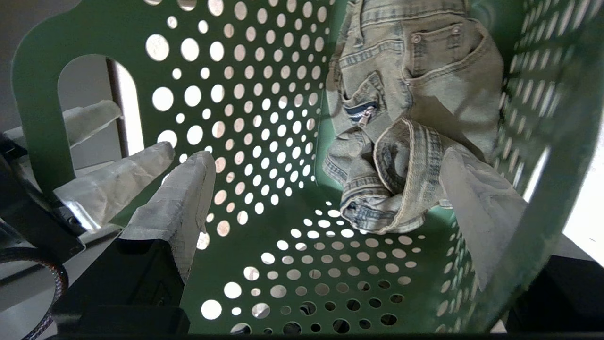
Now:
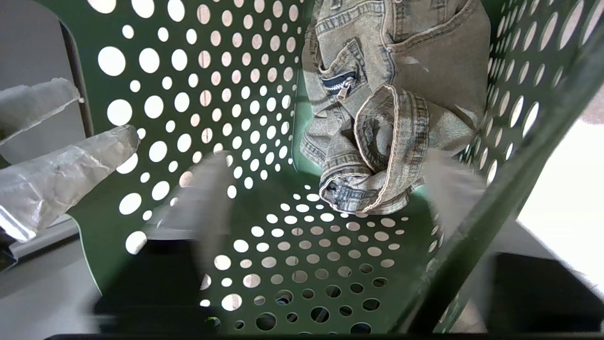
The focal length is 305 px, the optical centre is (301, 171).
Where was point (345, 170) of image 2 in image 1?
[365, 192]
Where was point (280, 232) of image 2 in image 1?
[303, 246]
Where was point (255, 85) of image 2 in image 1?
[283, 111]
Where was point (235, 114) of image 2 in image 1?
[264, 137]
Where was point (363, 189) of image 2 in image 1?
[381, 209]
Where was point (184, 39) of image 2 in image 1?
[222, 76]
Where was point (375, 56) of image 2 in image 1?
[394, 88]
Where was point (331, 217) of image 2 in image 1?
[351, 233]
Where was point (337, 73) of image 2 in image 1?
[358, 102]
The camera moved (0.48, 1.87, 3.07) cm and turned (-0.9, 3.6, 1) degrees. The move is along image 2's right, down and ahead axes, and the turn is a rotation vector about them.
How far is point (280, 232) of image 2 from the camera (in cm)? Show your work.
Same point in image 1: (303, 246)
Lens distortion: small
With the camera's turn undone = (303, 246) rotated by (0.9, -3.6, -1) degrees = (285, 241)
Disparity in y = 241 - 232 = 9 px, too small to triangulate
Estimated depth ~ 37.2 cm
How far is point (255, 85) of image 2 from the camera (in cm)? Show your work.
Same point in image 1: (283, 111)
Lens distortion: small
With the camera's turn undone = (283, 111) rotated by (0.9, -3.6, -1) degrees = (262, 106)
Disparity in y = 106 - 85 = 21 px
Pixels from centre = 106 - 171 = -65 px
Depth = (focal length * move down - pixels from centre * move ahead) / disparity = (305 * 1.87 - (-65) * 3.07) / 21 = (570.35 - (-199.55)) / 21 = 769.9 / 21 = 36.7 cm
